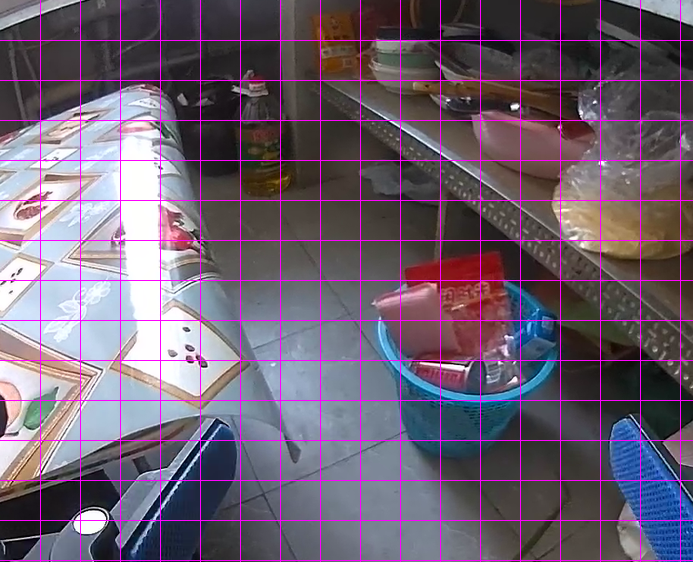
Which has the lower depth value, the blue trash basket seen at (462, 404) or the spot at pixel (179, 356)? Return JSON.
{"estimate": "spot at pixel (179, 356)"}
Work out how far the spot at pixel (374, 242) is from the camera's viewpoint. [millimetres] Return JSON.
{"estimate_mm": 1147}
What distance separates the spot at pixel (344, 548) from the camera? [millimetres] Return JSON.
{"estimate_mm": 590}
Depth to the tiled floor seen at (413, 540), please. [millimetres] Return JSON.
{"estimate_mm": 594}
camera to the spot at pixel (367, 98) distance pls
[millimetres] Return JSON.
{"estimate_mm": 938}
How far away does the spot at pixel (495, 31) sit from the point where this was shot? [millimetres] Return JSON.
{"estimate_mm": 1098}
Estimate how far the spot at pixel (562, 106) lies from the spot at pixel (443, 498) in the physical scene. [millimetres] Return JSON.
{"estimate_mm": 634}
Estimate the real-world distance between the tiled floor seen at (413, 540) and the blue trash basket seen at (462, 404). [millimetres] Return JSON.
{"estimate_mm": 235}
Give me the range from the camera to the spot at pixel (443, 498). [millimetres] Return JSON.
{"estimate_mm": 641}
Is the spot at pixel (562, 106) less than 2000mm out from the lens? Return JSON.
{"estimate": true}
